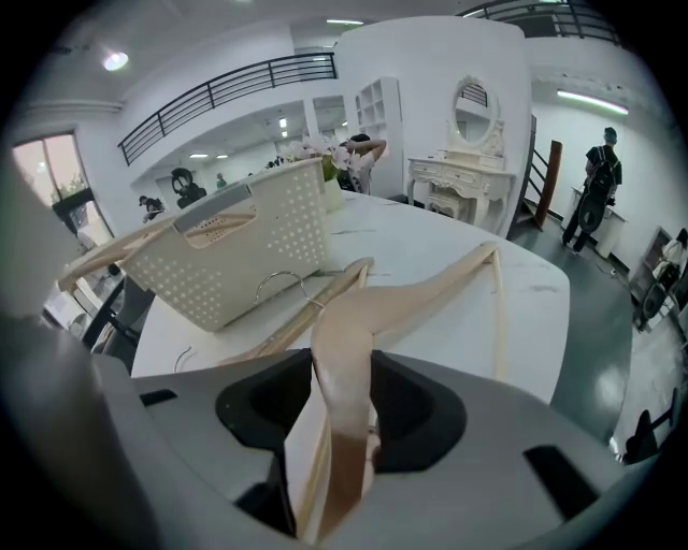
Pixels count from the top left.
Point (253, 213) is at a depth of 14.7 cm.
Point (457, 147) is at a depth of 117.1 cm.
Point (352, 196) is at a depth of 50.6 cm.
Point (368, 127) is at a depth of 222.0 cm.
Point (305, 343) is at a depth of 16.0 cm.
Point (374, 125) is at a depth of 205.3 cm.
